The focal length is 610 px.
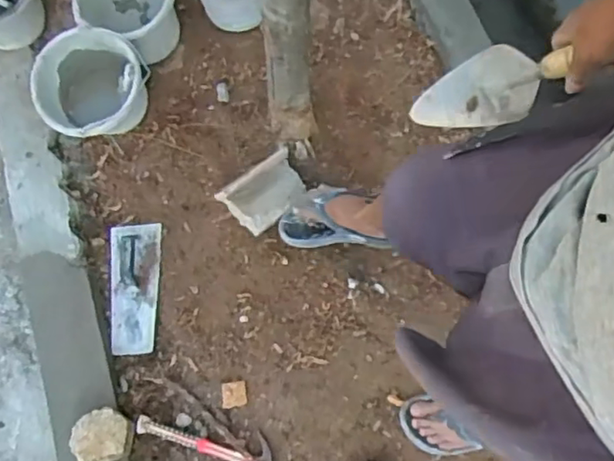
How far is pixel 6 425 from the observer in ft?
5.037

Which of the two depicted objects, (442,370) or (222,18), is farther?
(222,18)

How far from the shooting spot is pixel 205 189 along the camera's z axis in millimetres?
1451

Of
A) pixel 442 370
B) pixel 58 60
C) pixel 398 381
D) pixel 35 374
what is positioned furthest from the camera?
pixel 35 374

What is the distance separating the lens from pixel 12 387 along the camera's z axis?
156.8cm

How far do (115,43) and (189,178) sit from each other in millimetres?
344

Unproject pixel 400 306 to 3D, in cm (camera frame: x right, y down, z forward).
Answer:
(20.7, 16.8, 135.1)

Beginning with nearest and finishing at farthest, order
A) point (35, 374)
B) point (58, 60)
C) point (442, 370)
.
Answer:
point (442, 370) < point (58, 60) < point (35, 374)

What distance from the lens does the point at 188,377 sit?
131.5 centimetres

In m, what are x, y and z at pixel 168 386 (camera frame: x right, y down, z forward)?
(-0.296, 0.334, 1.305)

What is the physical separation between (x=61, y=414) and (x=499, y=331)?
3.055ft

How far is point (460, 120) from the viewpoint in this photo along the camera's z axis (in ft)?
2.569

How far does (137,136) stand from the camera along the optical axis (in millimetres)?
1517

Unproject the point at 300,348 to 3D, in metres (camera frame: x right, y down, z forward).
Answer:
(-0.015, 0.256, 1.318)

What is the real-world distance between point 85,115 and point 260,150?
420mm

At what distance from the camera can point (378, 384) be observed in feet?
4.266

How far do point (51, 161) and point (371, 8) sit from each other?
2.999 ft

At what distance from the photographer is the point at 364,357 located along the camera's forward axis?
1.317 m

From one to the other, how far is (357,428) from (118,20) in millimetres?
1122

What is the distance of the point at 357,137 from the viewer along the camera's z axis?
1487mm

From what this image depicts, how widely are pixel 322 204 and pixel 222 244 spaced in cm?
27.7

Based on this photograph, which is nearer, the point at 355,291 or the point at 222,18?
the point at 355,291

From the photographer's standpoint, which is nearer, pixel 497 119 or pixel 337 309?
pixel 497 119
